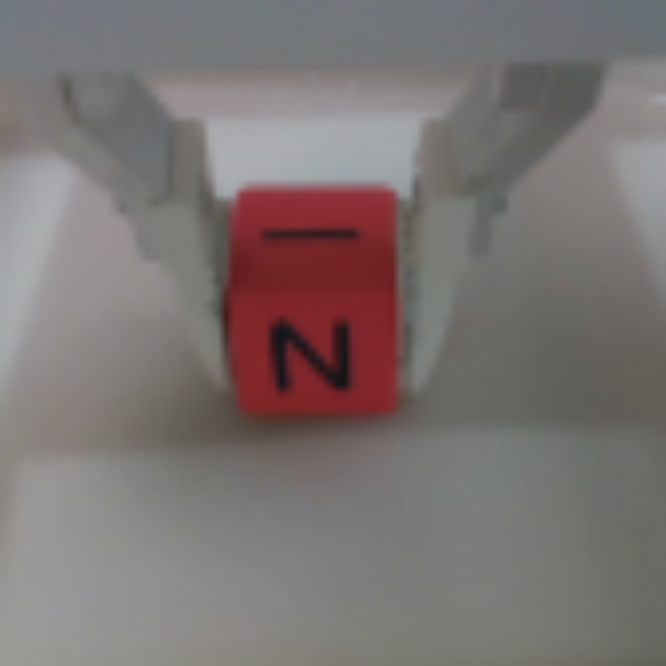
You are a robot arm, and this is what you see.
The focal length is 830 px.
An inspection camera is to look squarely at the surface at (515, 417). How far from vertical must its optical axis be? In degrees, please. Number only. 0
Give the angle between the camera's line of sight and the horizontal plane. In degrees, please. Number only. 47
